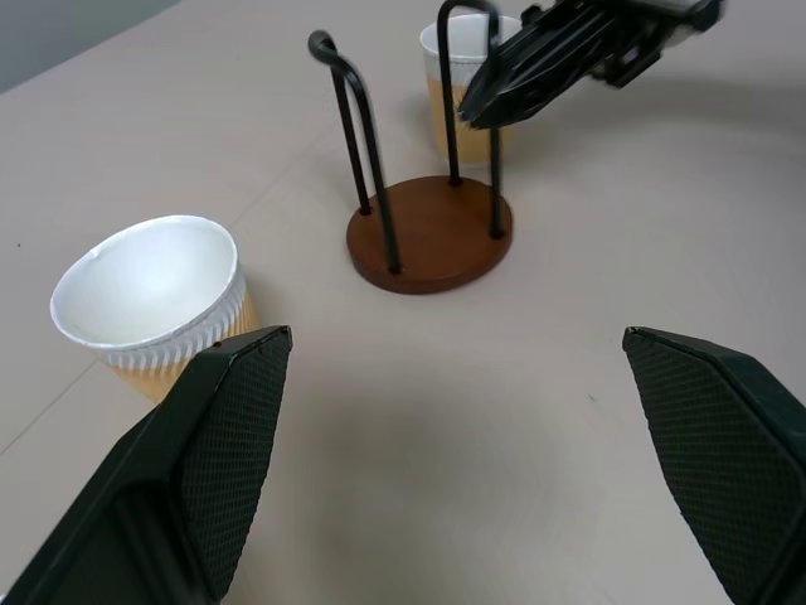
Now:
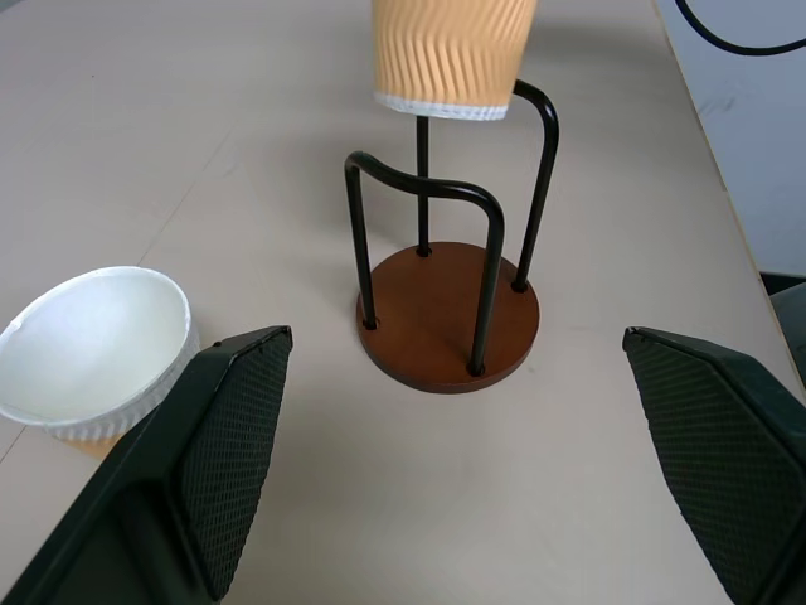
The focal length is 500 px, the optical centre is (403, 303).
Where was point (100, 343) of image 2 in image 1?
[161, 284]
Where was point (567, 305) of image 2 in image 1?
hidden
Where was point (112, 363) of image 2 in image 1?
[168, 304]
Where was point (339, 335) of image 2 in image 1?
[390, 320]
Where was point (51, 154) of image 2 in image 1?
[179, 120]
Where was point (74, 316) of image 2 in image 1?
[144, 256]
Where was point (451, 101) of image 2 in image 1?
moved
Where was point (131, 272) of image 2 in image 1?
[194, 221]
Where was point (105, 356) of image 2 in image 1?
[163, 296]
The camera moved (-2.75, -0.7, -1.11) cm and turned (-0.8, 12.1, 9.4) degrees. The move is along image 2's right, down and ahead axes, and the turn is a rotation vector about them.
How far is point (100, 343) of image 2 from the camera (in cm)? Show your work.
In image 1: (161, 284)
Lens distortion: small
With the camera's turn undone = (161, 284) rotated by (0.8, -12.1, -9.4) degrees = (13, 329)
Shift in x = 13 - 100 = -87 px
Pixels from centre = 13 - 403 = -390 px
Depth = (focal length · move right - pixels from centre · move ahead) / shift = (500 · (-2.75) - (-390) · (-1.11)) / (-87) = (-1375 - 432.9) / (-87) = -1807.9 / (-87) = 20.8 cm
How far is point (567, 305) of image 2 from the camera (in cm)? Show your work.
In image 1: hidden, so can't triangulate
Estimated depth ≈ 28.6 cm
